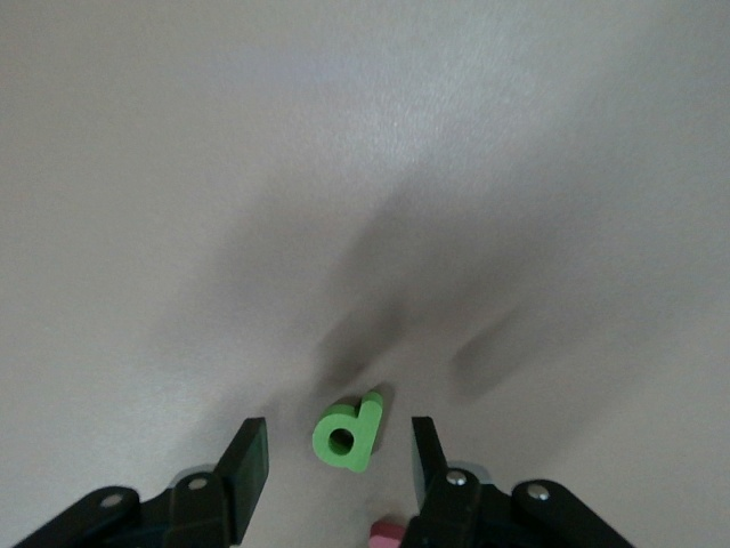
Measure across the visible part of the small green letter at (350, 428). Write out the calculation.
True size ≈ 2.3 cm
Edges: (320, 419), (375, 435)
Size in pixels = √((375 − 320)² + (435 − 419)²) = 57 px
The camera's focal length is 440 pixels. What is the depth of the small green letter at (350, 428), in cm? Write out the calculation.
Distance from the camera = focal length × true size ÷ size in pixels = 440 × 2.3 ÷ 57 = 17.8 cm
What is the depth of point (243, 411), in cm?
18.7
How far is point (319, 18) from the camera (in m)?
0.156
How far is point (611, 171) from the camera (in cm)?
15.7
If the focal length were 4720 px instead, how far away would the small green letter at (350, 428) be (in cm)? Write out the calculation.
Distance from the camera = focal length × true size ÷ size in pixels = 4720 × 2.3 ÷ 57 = 190.5 cm
